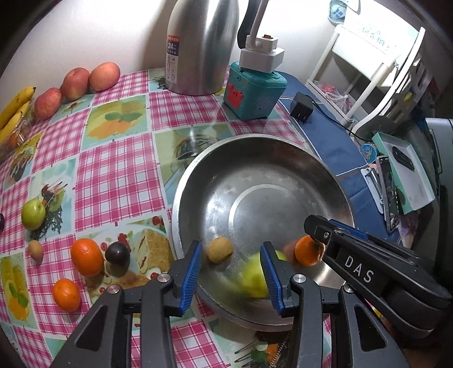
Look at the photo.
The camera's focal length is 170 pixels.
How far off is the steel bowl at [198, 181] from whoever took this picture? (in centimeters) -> 18.2 cm
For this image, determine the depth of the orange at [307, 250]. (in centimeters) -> 17.0 cm
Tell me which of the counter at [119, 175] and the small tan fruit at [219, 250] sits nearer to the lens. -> the small tan fruit
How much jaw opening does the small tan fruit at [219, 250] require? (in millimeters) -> 27 mm
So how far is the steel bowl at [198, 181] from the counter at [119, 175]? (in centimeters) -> 10.5 cm
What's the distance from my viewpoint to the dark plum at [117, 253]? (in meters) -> 0.134 m
